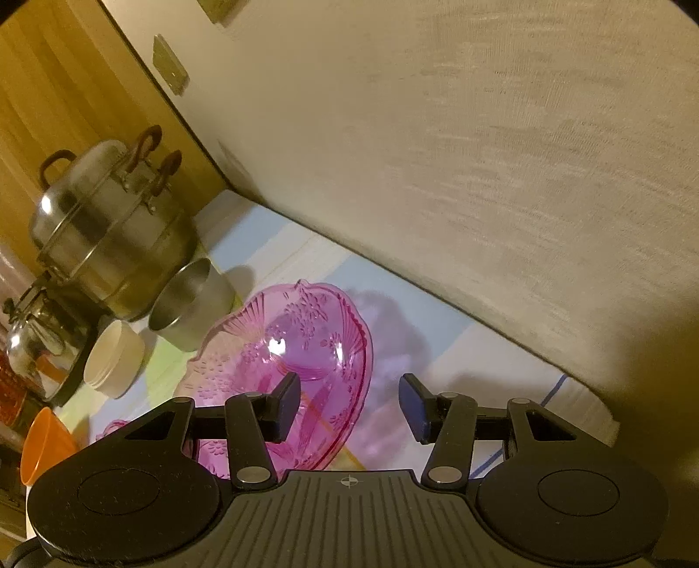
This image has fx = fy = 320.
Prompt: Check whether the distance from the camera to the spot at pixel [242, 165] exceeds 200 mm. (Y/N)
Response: Y

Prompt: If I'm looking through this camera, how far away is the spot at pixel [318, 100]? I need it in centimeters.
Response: approximately 16.9 cm

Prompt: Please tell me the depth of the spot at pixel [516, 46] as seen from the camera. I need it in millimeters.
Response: approximately 63 mm

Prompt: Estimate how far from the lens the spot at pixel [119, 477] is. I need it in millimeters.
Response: approximately 47 mm

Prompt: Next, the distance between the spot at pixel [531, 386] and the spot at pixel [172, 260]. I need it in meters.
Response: approximately 0.516 m

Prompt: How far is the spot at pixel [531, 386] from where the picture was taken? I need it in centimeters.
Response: approximately 16.2 cm

